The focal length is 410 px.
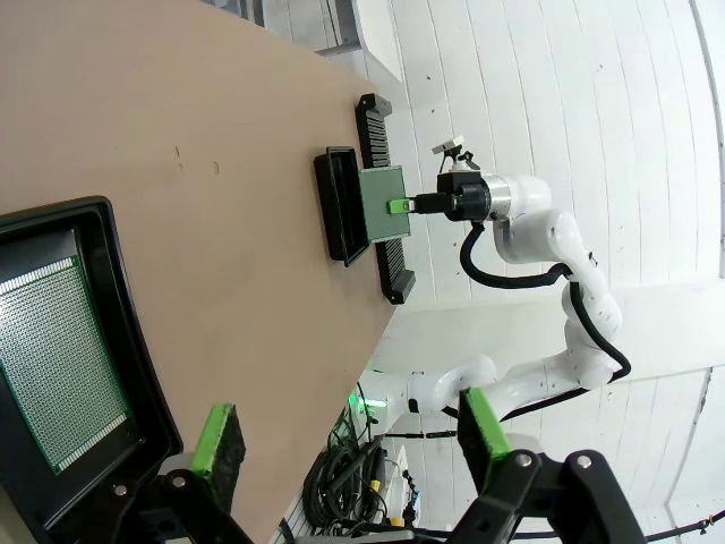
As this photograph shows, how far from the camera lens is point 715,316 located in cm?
166.2

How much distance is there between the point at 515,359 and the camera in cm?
206.7

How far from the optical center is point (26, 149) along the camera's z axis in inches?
7.07

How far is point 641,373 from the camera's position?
187.5cm

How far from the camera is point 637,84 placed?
1.59 meters

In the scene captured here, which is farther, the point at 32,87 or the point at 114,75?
the point at 114,75

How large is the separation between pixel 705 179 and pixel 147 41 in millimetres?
2438

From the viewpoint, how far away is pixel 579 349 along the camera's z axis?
2.568 feet

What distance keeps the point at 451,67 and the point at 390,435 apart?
6.855 ft

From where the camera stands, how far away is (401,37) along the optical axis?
1.85m

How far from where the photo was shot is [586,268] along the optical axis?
67.2 centimetres

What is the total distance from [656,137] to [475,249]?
1173 millimetres

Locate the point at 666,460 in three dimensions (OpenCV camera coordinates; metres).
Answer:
(2.052, 1.234, 2.021)

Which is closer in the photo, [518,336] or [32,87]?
[32,87]

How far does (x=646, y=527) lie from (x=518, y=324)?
6.602 feet

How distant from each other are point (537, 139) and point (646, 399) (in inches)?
64.81

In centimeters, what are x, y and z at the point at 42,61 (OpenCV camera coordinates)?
(-20.8, -14.0, 17.9)

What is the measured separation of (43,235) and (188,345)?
0.533 feet

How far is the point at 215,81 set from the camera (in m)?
0.37

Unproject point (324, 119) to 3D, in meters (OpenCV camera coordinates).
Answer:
(-0.065, -0.269, 0.663)

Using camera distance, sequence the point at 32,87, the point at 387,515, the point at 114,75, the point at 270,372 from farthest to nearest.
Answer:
the point at 387,515
the point at 270,372
the point at 114,75
the point at 32,87

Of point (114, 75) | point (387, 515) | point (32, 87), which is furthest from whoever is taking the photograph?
point (387, 515)

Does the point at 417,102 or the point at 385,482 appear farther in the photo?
the point at 417,102
